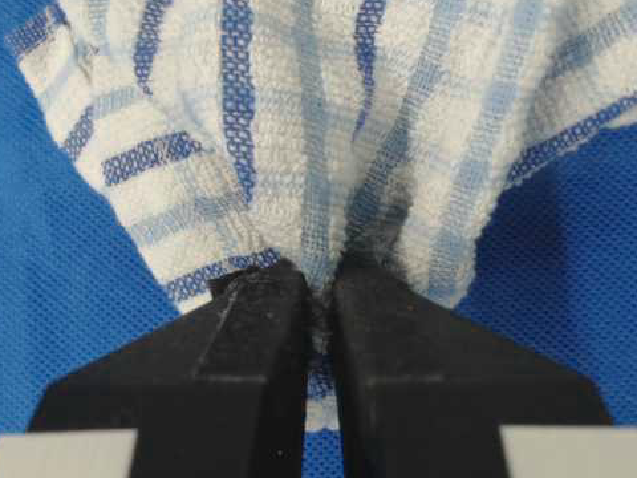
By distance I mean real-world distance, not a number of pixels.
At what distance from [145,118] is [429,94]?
54 millimetres

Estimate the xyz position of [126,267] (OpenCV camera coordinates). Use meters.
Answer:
(-0.040, 0.006, 0.182)

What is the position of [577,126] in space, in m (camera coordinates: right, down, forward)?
(0.049, -0.021, 0.161)

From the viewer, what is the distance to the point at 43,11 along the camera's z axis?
0.189m

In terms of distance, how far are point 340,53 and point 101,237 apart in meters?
0.065

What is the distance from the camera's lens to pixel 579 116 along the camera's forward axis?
0.161m

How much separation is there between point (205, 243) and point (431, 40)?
56 millimetres

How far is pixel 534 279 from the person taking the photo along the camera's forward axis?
176mm

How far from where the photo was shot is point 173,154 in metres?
0.164

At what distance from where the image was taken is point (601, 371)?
173 mm

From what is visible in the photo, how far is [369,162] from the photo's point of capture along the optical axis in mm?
161

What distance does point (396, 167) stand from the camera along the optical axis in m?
0.162

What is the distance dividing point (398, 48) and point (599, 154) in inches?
1.98

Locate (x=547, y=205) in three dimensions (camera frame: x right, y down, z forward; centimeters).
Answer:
(4.7, -0.7, 17.8)

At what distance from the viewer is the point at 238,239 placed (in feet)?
0.533

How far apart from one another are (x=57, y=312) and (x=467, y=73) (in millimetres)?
97

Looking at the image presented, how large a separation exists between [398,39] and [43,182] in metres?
0.082

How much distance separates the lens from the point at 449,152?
0.519ft
